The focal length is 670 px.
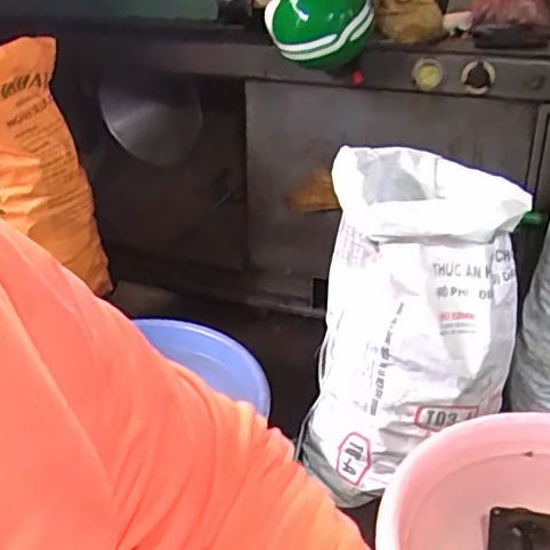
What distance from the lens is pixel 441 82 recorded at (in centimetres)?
169.7

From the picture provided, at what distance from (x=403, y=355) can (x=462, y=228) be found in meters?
0.27

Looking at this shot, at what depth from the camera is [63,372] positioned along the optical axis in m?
0.23

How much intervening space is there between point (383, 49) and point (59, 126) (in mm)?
903

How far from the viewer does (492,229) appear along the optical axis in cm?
121.7

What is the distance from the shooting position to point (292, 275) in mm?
2092

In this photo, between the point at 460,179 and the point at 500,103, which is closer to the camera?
the point at 460,179

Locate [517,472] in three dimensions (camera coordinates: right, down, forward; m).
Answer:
(0.309, 0.252, 0.869)

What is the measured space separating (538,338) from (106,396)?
53.81 inches

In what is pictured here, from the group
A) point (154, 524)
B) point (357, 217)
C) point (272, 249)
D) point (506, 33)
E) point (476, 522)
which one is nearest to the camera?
point (154, 524)

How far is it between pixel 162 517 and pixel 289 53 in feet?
5.08

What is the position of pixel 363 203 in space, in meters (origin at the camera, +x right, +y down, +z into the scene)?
(0.163, -0.132, 1.221)

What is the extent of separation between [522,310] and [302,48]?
80.9cm

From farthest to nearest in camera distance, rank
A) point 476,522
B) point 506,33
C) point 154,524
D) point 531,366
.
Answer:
point 506,33, point 531,366, point 476,522, point 154,524

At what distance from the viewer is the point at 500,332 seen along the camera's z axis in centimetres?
128.4

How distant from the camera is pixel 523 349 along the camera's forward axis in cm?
150.9

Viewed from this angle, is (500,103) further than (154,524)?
Yes

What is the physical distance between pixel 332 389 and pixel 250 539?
112.6cm

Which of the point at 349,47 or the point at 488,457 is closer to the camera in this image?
the point at 488,457

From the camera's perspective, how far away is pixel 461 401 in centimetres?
132.4

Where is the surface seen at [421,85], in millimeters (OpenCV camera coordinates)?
(389, -504, 1745)

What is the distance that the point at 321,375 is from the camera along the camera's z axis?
1.49 m

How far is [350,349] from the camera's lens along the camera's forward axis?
1.40 m
